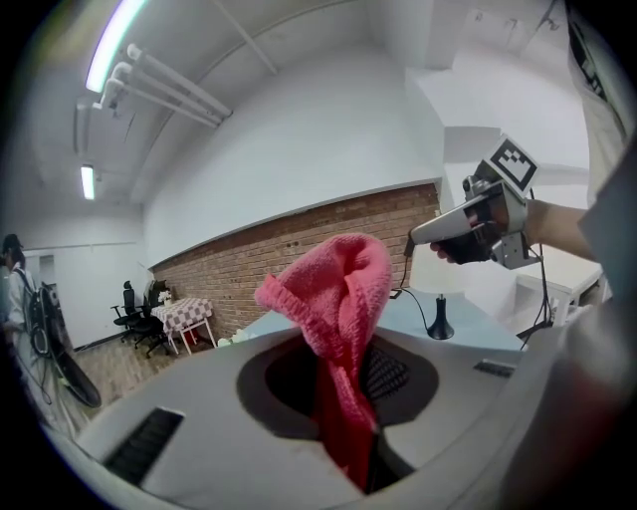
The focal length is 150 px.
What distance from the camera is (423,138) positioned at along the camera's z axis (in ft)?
2.322

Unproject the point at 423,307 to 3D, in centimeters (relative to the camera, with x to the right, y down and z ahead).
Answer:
(48.4, 27.7, 64.1)

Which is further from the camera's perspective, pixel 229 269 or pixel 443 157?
pixel 229 269

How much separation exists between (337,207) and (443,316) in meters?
0.889

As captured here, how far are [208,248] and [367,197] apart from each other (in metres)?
1.825

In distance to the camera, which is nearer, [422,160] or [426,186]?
[422,160]

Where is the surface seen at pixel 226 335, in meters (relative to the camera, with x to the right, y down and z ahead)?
(-1.282, 1.086, 1.585)

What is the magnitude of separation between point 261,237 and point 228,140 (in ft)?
3.593

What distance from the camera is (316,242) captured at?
1.122 m

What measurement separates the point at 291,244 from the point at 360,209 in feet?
1.965

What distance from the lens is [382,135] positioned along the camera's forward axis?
77.9cm

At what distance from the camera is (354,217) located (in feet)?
3.345

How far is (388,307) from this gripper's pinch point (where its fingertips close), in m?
0.755

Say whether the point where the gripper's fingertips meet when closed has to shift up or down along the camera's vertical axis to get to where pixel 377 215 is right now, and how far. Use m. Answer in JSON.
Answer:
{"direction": "up", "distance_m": 0.296}

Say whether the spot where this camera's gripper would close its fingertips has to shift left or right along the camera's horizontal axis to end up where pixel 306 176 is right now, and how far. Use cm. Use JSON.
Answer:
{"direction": "left", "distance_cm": 14.1}

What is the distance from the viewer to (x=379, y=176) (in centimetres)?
81.5

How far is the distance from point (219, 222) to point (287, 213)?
75.8cm

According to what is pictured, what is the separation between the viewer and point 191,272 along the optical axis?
1.736 meters

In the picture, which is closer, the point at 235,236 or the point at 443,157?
the point at 443,157

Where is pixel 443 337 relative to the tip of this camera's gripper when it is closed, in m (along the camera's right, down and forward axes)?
(0.400, 0.244, 0.288)

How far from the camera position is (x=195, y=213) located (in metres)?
1.386

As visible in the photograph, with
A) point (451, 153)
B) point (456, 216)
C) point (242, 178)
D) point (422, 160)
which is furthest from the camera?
point (242, 178)

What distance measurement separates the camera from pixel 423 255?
0.429 metres

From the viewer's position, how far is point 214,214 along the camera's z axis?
49.96 inches

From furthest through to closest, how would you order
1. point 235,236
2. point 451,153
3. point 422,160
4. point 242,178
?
point 235,236, point 242,178, point 422,160, point 451,153

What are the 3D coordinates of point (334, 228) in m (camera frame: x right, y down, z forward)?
(0.067, -0.164, 1.069)

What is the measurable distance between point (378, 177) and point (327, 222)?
0.460 m
